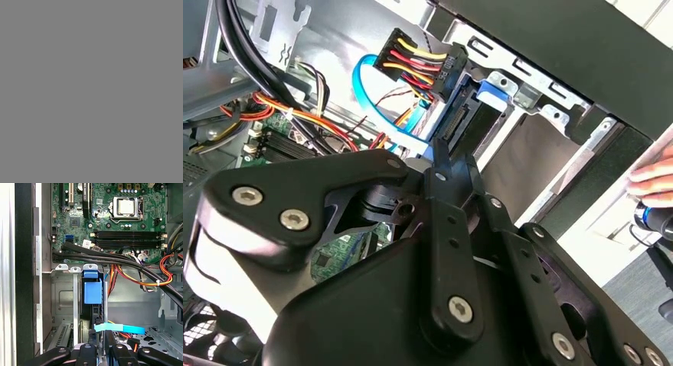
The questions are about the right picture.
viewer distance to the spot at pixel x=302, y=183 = 8.1 centimetres
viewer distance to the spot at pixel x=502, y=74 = 15.7 centimetres
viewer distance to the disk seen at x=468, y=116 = 17.5 centimetres
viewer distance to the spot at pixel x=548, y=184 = 17.9 centimetres
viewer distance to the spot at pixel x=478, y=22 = 13.3 centimetres
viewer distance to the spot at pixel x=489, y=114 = 17.4 centimetres
